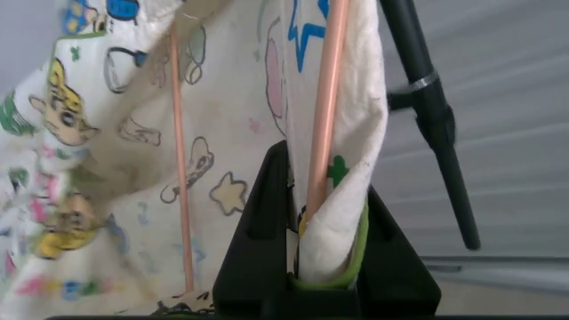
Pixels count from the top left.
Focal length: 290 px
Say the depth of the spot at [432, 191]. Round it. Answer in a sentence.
The spot at [432, 191] has a depth from the camera of 109 centimetres.
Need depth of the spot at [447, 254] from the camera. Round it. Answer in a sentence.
The range from the camera to the spot at [447, 254] is 119 centimetres.
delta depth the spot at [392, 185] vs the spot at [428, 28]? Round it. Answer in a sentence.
Compared with the spot at [428, 28], the spot at [392, 185] is farther from the lens by 42 centimetres.
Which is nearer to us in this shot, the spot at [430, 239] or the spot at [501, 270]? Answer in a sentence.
The nearer to the camera, of the spot at [430, 239] and the spot at [501, 270], is the spot at [501, 270].
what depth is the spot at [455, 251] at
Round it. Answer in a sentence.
From where the picture was taken, the spot at [455, 251] is about 118 centimetres away.
